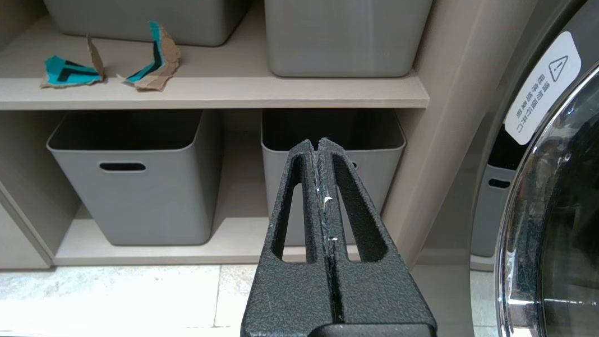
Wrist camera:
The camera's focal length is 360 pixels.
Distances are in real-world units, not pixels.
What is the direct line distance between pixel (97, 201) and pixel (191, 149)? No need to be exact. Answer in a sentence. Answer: A string stretched from pixel (97, 201) to pixel (191, 149) would measure 24 cm.
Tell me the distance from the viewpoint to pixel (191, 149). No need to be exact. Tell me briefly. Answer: Pixel (191, 149) sits 62 cm from the camera.
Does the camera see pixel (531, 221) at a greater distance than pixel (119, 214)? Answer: No
